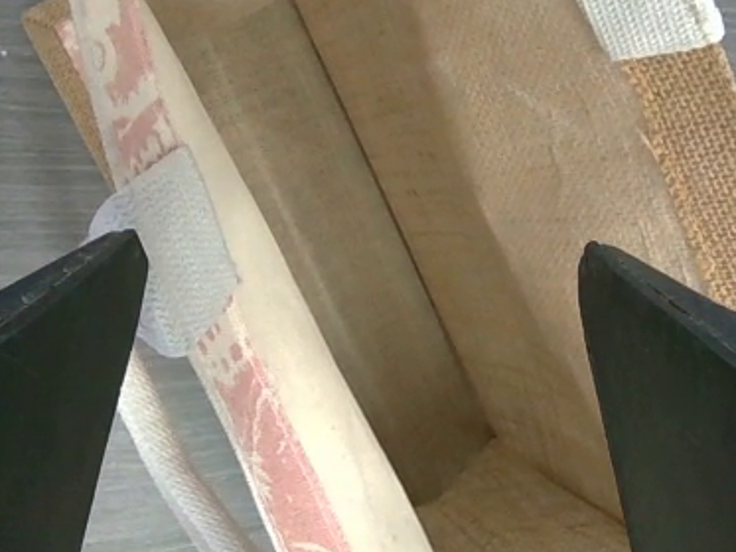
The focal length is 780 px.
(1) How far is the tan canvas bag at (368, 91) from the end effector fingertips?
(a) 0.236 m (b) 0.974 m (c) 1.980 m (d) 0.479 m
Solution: (a) 0.236 m
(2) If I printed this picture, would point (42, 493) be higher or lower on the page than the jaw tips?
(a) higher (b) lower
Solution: (b) lower
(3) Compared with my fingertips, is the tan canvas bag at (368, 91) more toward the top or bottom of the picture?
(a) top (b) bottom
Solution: (a) top
